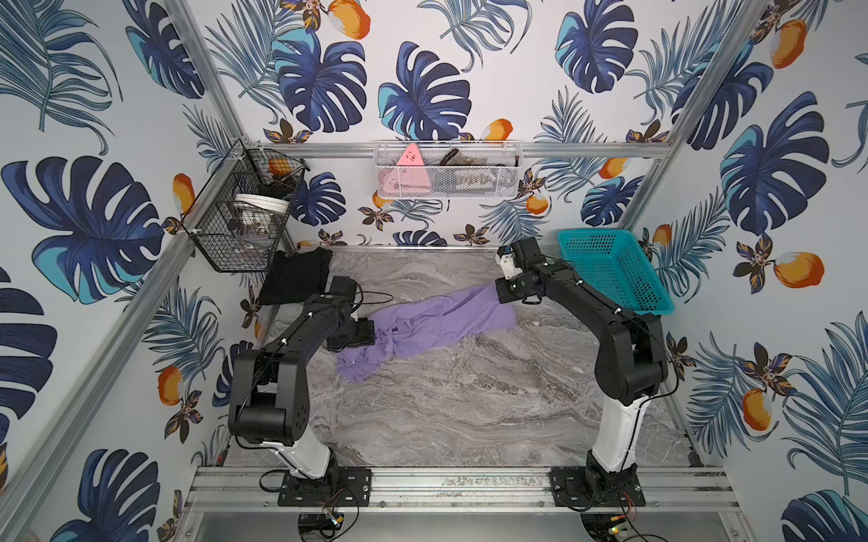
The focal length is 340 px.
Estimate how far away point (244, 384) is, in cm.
46.7
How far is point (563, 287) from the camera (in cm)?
64.6
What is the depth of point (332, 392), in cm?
90.6
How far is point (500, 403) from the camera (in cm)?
89.0
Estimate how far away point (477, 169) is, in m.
0.943
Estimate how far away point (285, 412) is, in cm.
46.7
